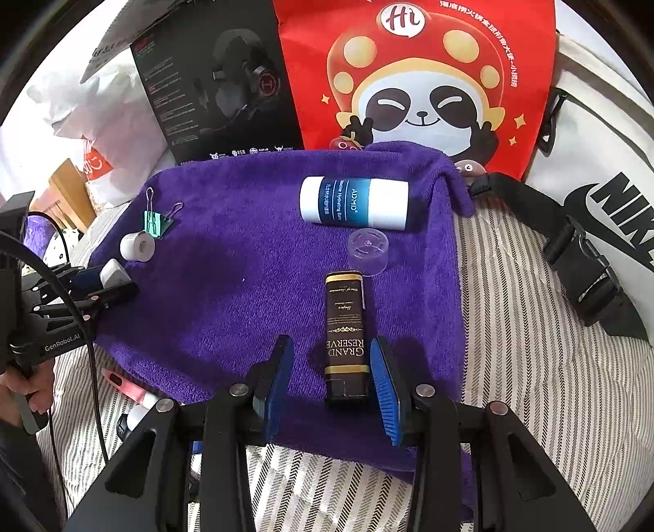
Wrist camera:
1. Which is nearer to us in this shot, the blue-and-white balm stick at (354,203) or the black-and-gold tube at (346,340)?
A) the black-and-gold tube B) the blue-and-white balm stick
A) the black-and-gold tube
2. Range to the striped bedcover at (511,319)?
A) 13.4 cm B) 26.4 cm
A) 13.4 cm
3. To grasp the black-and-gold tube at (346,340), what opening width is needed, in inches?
0.8 in
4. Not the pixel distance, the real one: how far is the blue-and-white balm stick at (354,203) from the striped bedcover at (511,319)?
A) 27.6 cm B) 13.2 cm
B) 13.2 cm
